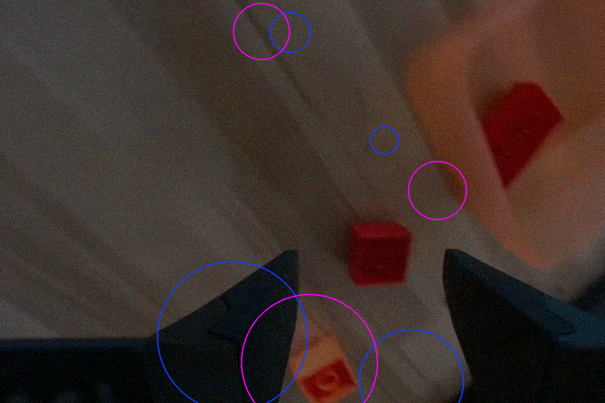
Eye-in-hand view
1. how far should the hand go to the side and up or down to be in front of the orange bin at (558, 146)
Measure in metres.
right 0.140 / up 0.004
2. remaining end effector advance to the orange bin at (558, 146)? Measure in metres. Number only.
0.154
